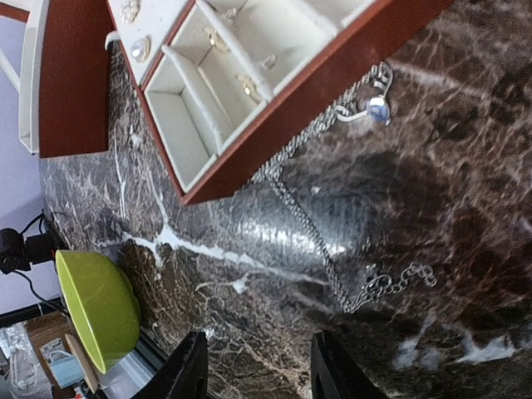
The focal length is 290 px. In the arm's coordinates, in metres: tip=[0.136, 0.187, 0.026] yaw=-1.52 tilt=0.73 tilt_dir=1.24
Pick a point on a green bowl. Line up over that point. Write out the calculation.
Green bowl: pixel (102, 303)
Spot straight below the gripper: (291, 320)
Gap right in the picture ≈ -0.135 m
Gap up in the picture ≈ -0.037 m (measured parallel to the ground, though from here the point appears above the landing spot)
Picture right, in the arm's axes = (cos(yaw), sin(yaw)) = (cos(-1.52), sin(-1.52)) = (0.051, -0.999)
Picture up, in the arm's axes = (-sin(yaw), cos(yaw)) = (0.999, 0.051)
Move = gap right × picture right + gap up × picture up = -0.135 × (0.051, -0.999) + (-0.037) × (0.999, 0.051) = (-0.044, 0.133) m
Target = tip + move = (0.136, 0.187) + (-0.044, 0.133) = (0.092, 0.320) m
Length of the move = √((-0.044)² + 0.133²) = 0.140 m
Already lined up (within 0.02 m)? 0.140 ≥ 0.02, so no
